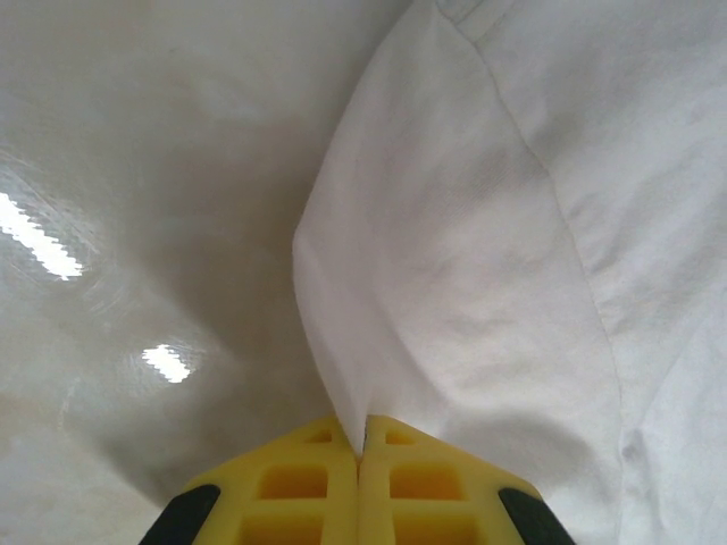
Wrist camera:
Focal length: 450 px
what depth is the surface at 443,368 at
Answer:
The camera is 122 mm from the surface at 443,368.
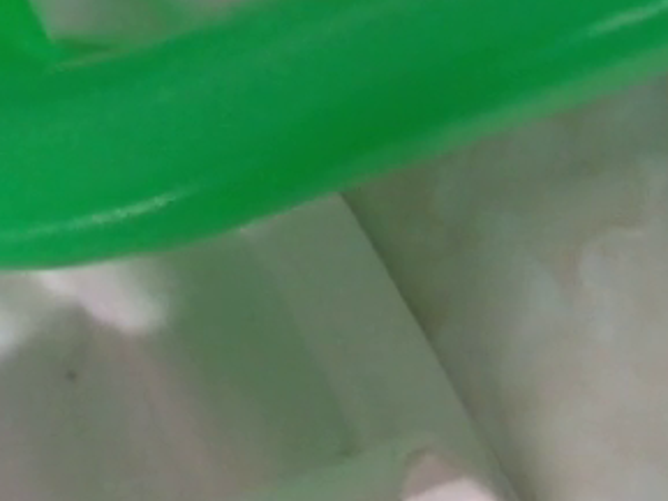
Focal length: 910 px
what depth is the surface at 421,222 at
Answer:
The camera is 164 mm from the surface at 421,222.
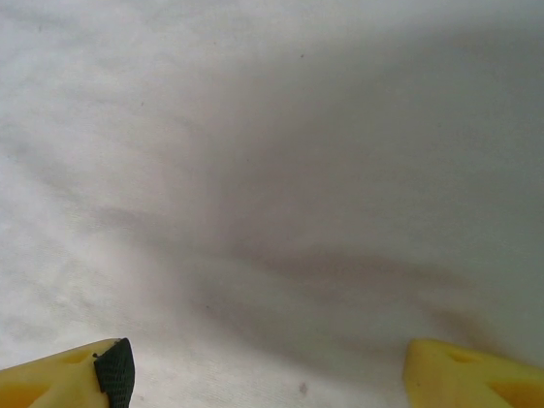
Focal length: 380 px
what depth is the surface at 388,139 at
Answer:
The camera is 100 mm from the surface at 388,139.
